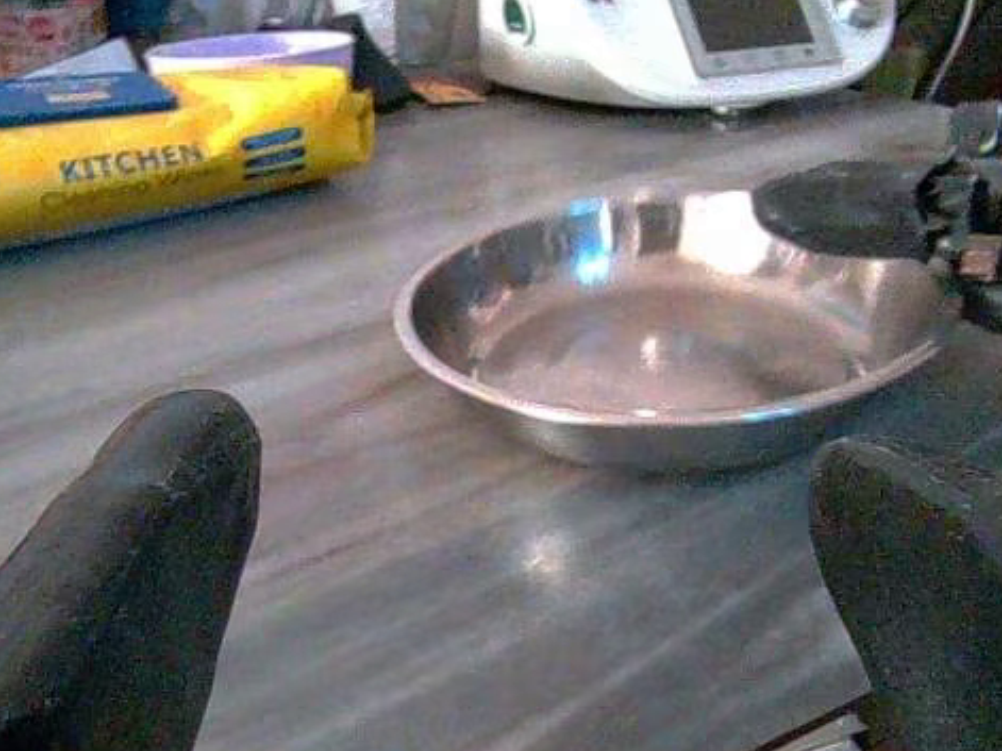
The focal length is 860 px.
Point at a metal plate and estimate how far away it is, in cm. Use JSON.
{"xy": [635, 335], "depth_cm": 28.2}
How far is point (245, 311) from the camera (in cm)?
32.3
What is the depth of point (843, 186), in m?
0.265
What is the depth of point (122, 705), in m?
0.065
